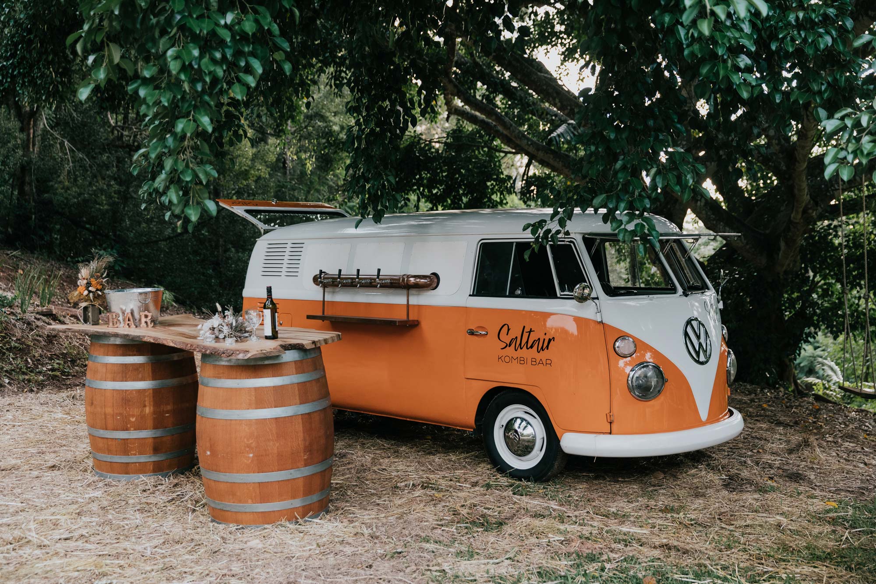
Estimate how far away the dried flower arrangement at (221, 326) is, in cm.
476.6
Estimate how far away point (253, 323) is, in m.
4.84
